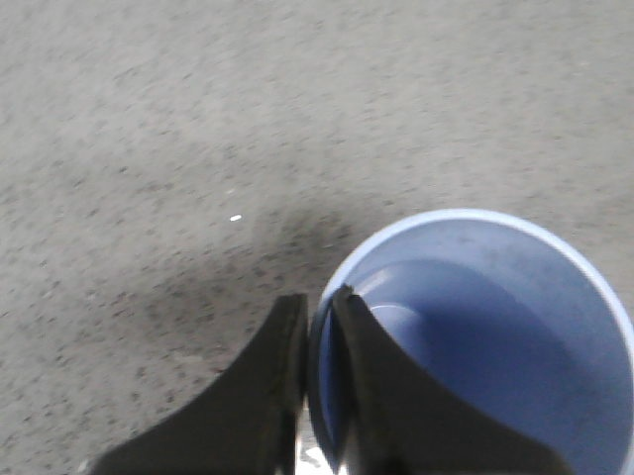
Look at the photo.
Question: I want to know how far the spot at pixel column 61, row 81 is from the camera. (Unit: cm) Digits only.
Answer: 25.6

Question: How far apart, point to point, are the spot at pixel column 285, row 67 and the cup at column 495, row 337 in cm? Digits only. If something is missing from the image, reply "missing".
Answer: 19.0

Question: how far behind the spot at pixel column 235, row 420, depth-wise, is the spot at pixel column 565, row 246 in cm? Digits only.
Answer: 6.6

